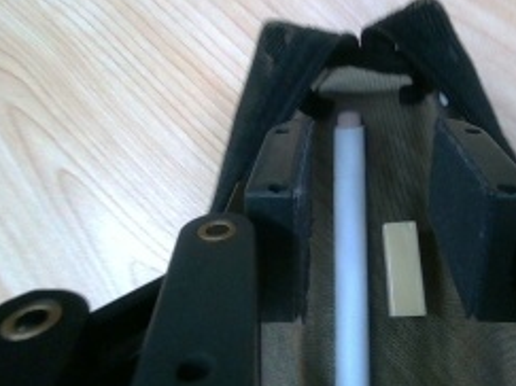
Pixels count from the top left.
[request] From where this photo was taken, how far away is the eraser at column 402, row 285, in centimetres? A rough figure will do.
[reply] 16 centimetres.
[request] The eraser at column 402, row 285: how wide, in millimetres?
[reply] 12 millimetres.
